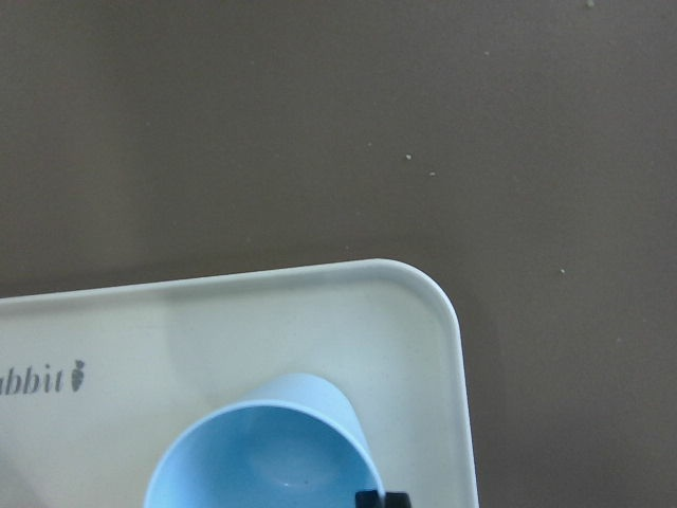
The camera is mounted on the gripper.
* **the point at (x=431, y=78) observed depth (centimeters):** 21
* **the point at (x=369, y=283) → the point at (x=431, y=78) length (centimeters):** 9
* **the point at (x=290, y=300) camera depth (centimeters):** 23
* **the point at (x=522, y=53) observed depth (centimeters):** 21
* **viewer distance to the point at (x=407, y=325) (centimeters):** 22
